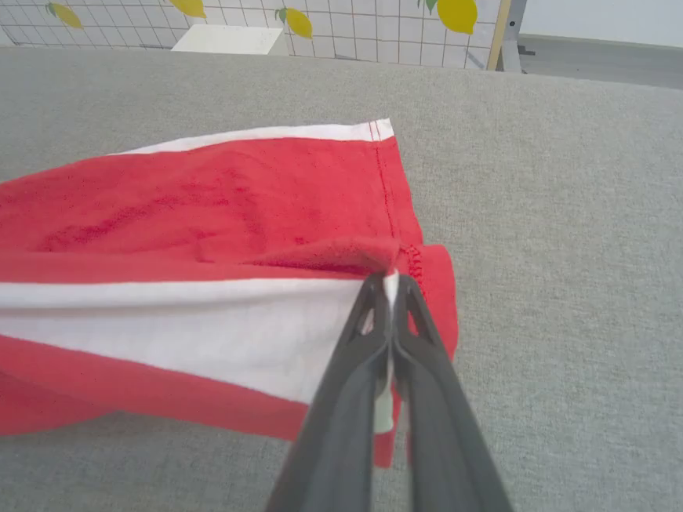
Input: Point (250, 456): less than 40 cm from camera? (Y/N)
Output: Y
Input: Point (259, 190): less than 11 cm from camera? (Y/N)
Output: N
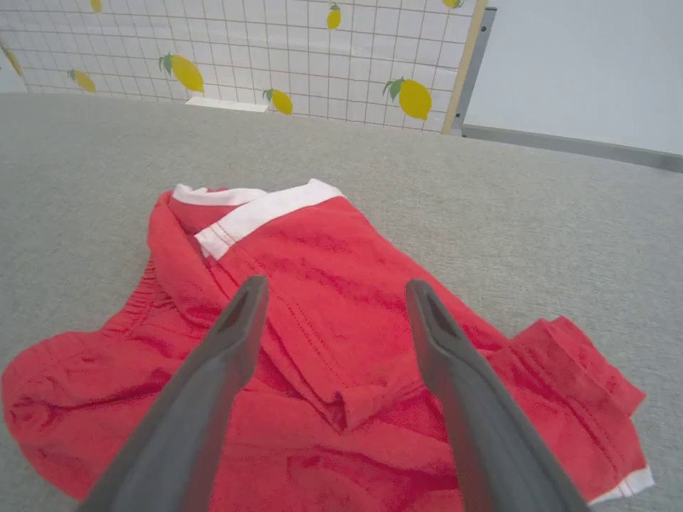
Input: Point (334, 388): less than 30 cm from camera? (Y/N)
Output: Y
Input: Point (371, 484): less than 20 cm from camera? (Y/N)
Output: Y
